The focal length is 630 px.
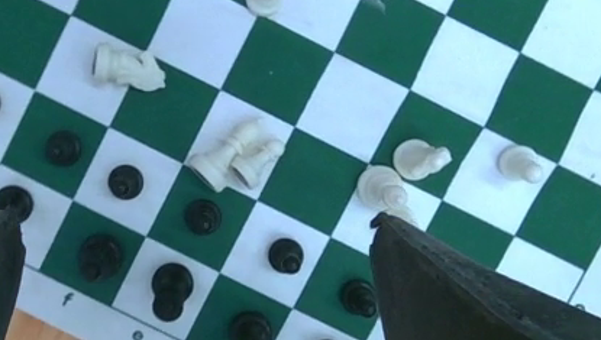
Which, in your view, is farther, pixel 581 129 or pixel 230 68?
pixel 581 129

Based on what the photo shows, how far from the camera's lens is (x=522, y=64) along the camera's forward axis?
29.3 cm

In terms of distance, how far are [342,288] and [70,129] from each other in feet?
0.466

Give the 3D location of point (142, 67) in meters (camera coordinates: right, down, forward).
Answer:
(-0.068, -0.045, 0.263)

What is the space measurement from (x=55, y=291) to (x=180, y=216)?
0.067 meters

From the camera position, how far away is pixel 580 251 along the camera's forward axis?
0.305 meters

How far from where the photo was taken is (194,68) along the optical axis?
10.75 inches

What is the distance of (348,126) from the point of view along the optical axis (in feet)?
0.935

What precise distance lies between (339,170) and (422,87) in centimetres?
5.1

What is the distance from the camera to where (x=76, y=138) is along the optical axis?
0.872 feet

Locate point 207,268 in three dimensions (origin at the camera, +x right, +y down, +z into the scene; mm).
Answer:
(-43, 45, 283)

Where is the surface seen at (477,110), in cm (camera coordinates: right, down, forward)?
(7.6, -2.7, 29.1)

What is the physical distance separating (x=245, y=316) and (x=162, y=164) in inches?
3.05

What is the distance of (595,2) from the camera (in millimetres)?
295

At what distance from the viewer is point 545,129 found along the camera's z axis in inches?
11.68

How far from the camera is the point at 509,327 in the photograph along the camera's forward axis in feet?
0.297

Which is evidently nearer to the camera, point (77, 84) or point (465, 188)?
point (77, 84)

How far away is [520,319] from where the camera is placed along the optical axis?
0.093 metres

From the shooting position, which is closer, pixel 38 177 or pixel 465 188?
pixel 38 177

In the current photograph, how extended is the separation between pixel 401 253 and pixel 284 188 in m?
0.155

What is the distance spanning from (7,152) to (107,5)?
0.263 ft
